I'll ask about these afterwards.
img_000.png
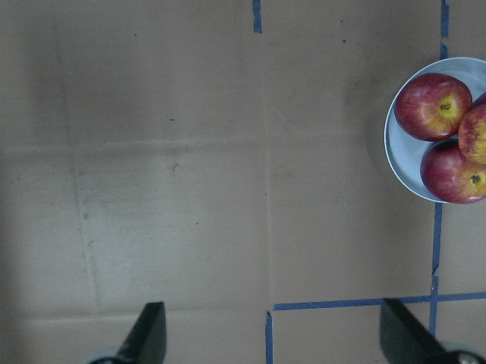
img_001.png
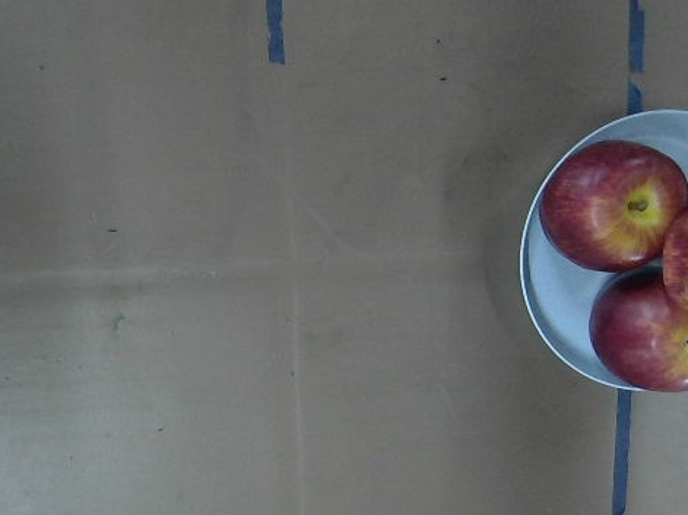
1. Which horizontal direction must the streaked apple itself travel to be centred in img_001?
left
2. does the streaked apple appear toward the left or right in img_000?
right
